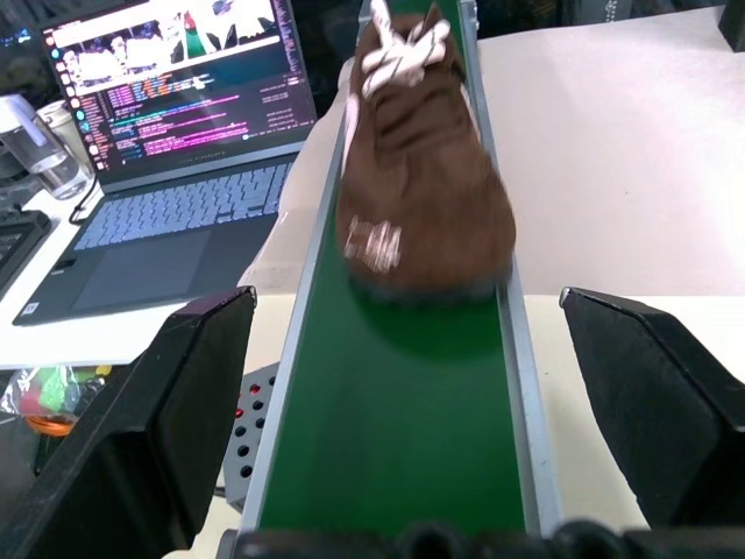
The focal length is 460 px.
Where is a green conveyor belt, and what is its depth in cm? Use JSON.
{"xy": [440, 436], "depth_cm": 12.2}
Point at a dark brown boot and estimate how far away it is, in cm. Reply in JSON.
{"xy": [425, 221], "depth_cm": 14.5}
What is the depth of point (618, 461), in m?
0.083
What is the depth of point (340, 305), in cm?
16.2
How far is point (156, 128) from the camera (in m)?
0.554
